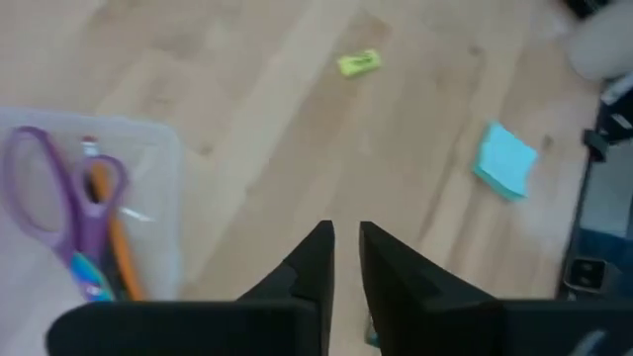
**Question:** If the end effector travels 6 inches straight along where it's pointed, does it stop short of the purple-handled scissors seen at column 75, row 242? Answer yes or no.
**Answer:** No

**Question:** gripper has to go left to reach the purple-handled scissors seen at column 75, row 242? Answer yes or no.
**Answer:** Yes

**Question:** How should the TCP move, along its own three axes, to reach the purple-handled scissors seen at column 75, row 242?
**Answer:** 7.2 inches left, then 2.5 inches down, then 3.9 inches forward

